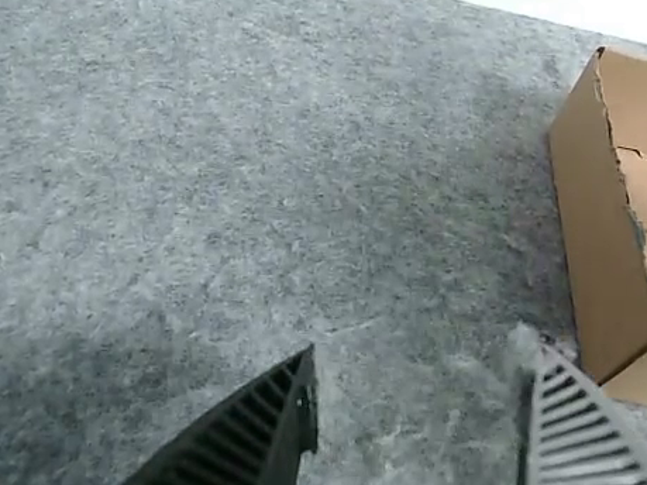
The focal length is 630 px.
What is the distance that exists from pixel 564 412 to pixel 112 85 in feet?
0.797

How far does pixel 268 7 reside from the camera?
1.122 feet

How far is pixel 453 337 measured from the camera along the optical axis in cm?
23.6

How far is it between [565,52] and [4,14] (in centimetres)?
29.5

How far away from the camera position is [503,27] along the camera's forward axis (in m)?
0.377

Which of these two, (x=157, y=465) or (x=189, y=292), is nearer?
(x=157, y=465)

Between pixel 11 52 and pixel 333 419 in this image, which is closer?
pixel 333 419

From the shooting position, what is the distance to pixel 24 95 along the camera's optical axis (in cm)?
27.1

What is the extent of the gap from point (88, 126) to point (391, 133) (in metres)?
0.132

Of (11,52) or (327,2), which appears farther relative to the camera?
(327,2)

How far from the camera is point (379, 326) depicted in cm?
23.3

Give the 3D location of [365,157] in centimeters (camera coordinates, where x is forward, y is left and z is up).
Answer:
(28.7, -1.9, 3.8)

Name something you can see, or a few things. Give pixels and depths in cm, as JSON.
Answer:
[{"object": "box", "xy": [602, 217], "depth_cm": 24.3}]

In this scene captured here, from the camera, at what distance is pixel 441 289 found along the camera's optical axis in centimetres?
24.9

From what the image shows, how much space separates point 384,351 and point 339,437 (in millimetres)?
37

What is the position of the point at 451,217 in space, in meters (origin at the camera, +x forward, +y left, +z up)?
(0.274, -0.056, 0.011)

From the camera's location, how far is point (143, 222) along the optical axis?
24.3 cm

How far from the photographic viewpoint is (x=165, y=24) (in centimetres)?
31.6
